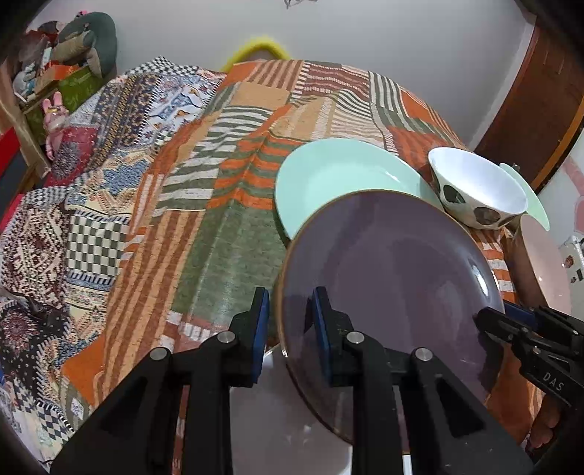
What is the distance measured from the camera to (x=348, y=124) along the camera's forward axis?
321 mm

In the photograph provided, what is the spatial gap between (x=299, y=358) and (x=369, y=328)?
0.051m

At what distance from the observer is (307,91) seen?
46.4cm

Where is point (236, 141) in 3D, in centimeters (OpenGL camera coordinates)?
(-6.8, 11.8, -25.8)

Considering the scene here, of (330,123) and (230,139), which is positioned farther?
(330,123)

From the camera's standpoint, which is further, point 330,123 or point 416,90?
point 416,90

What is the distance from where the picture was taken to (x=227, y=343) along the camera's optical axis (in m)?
0.074

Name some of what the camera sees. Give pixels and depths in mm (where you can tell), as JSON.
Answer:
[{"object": "patchwork quilt", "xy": [203, 204], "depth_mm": 212}, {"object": "mint plate", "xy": [329, 174], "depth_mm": 224}, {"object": "wooden door", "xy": [542, 108]}, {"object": "dark purple plate", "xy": [395, 274], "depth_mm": 152}, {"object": "white plate", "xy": [292, 423]}]

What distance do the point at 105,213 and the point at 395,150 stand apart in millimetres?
476

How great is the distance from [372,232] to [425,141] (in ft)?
0.860

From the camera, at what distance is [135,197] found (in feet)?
1.051

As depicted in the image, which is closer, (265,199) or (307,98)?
(265,199)

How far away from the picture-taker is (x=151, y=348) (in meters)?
0.144

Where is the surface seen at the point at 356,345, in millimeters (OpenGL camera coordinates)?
(23, -39, -73)

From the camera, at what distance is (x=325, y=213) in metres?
0.154

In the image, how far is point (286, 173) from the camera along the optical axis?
0.200 metres

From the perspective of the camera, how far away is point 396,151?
27.0 centimetres

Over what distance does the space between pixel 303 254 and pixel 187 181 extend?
7.22 inches
